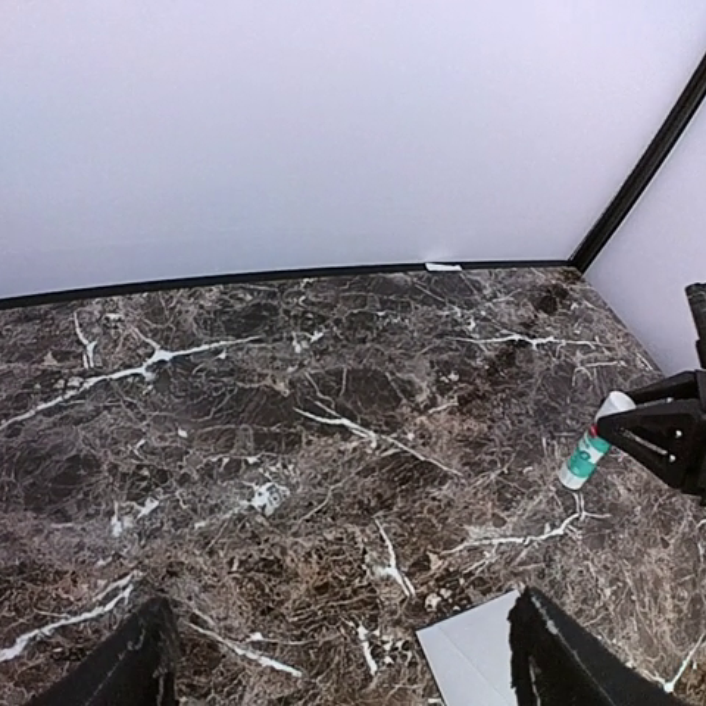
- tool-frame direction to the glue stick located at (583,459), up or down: down
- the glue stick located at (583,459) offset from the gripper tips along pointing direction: 0.234 meters
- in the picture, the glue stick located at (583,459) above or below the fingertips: above
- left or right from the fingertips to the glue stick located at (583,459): right
